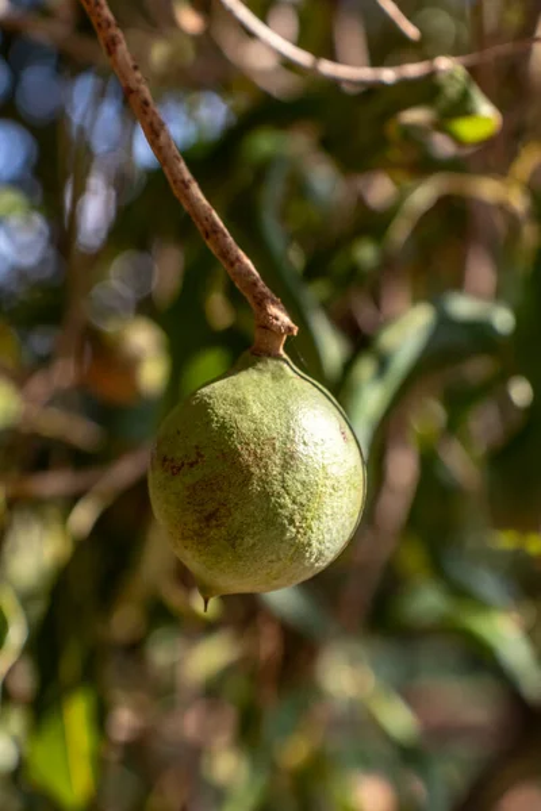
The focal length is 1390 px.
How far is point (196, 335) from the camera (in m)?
0.280
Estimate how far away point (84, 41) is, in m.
0.328
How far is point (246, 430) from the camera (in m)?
0.187
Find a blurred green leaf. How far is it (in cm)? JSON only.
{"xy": [419, 353], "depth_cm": 26.9}
